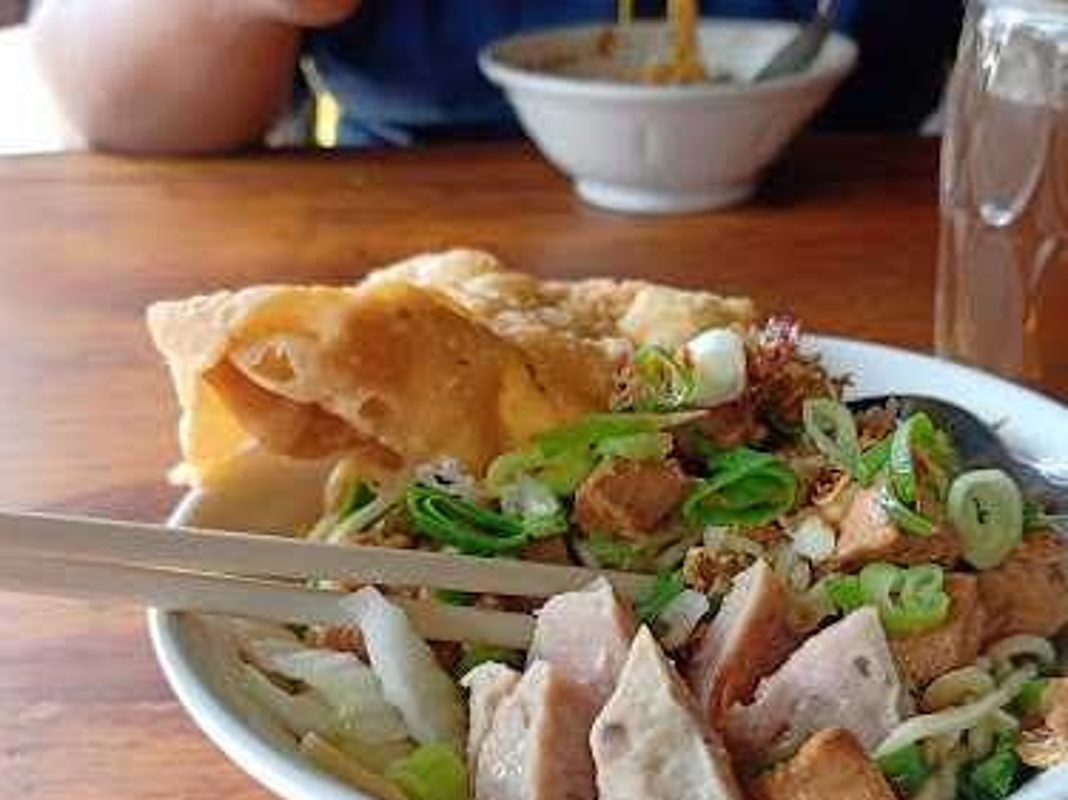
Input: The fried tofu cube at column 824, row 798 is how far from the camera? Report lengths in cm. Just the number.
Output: 33.1
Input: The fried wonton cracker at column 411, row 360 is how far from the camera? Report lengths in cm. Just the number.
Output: 40.0
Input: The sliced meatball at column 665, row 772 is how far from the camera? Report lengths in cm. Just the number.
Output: 33.0
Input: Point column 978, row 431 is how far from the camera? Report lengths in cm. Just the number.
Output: 42.8
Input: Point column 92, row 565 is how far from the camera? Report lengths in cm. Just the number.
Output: 34.8
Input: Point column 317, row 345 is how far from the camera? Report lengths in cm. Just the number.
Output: 38.9
